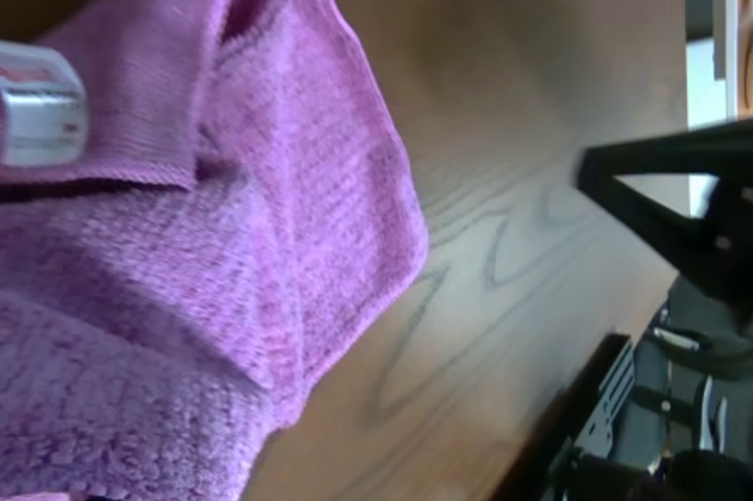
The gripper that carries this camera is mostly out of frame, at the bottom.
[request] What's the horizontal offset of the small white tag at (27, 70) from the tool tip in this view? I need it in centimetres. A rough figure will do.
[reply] Something like 10 cm left.
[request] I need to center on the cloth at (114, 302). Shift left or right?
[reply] For the cloth at (114, 302), it's left.
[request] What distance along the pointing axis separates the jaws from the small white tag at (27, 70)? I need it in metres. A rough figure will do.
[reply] Something like 0.09 m.
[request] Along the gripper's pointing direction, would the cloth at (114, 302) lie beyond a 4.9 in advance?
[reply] no
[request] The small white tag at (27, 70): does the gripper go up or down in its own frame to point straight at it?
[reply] Move up.
